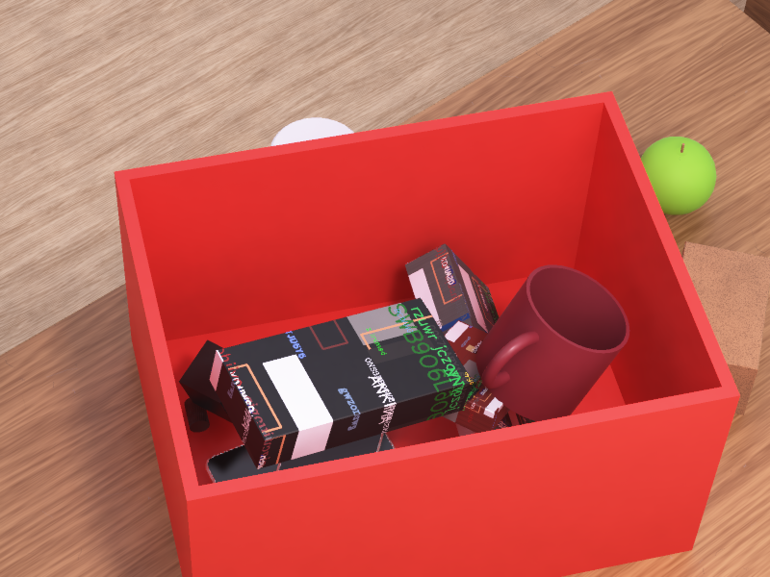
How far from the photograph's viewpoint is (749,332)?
169.6 cm

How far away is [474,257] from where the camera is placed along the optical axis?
5.777 ft

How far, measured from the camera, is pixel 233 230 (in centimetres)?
165.2

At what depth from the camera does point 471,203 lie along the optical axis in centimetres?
170.0

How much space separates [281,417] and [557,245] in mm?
403

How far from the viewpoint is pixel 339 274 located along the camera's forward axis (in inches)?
68.24

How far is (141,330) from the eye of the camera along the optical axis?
1576 mm

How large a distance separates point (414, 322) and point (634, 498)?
0.698ft

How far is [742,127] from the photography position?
1923mm

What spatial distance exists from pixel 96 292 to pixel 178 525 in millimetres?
1209

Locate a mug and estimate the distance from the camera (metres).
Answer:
(543, 357), 1.524 metres

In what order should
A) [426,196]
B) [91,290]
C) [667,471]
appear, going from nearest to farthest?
1. [667,471]
2. [426,196]
3. [91,290]

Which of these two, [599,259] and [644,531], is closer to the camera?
[644,531]

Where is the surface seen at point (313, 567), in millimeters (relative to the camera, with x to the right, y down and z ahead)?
(-53, 206, 1519)

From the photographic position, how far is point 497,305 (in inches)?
70.23

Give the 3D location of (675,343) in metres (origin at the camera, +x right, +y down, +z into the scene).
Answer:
(0.220, 0.042, 1.566)

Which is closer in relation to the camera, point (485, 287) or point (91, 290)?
point (485, 287)

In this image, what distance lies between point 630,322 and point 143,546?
0.429m
